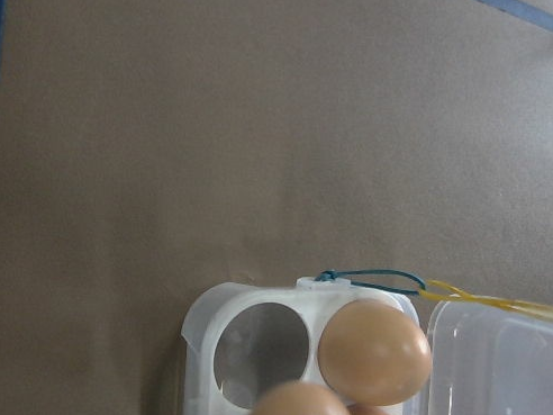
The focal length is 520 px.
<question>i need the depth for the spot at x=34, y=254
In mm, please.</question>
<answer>The spot at x=34, y=254 sits about 194 mm away.</answer>
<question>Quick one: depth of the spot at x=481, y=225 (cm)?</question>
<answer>Roughly 30.2 cm from the viewpoint.</answer>
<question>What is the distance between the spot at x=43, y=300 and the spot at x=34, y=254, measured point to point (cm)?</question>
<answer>I'd say 1.7 cm.</answer>
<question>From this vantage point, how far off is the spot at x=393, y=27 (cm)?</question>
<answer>Close to 26.9 cm.</answer>
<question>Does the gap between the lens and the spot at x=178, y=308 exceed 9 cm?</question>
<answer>Yes</answer>
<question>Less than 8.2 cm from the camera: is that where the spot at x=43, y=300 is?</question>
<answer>No</answer>
